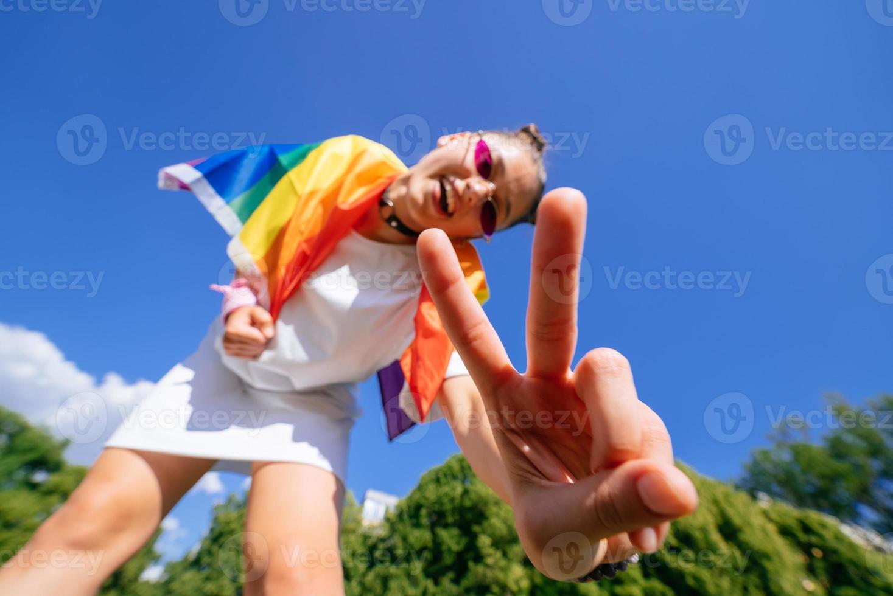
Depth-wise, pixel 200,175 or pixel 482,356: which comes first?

Pixel 482,356

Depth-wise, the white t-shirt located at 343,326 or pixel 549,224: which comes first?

Pixel 549,224

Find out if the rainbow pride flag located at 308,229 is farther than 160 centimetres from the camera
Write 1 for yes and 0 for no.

0

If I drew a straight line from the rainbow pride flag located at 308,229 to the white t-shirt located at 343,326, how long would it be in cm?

About 14.6 centimetres

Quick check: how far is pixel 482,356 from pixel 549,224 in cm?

About 12.5 centimetres

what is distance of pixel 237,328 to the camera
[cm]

About 64.0 centimetres

